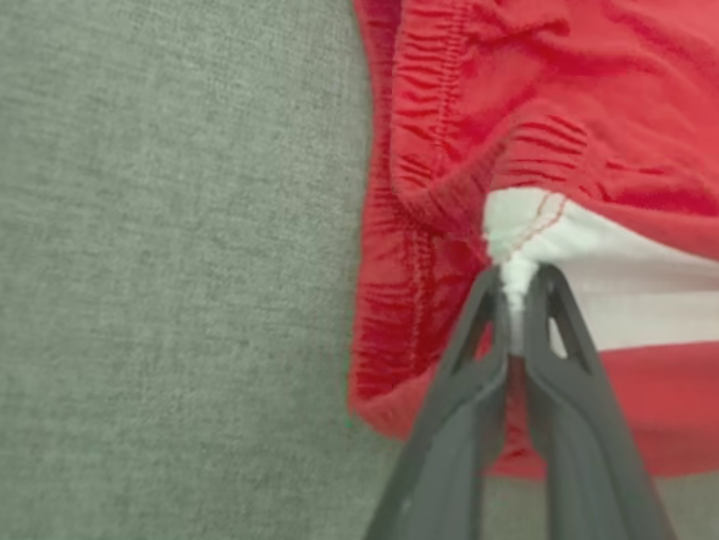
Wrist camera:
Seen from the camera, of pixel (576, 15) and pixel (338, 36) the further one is pixel (576, 15).
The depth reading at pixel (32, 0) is 0.15 metres.
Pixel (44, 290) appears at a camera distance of 0.14 metres.
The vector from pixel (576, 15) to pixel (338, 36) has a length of 0.10 metres.
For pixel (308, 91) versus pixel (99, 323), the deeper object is pixel (308, 91).
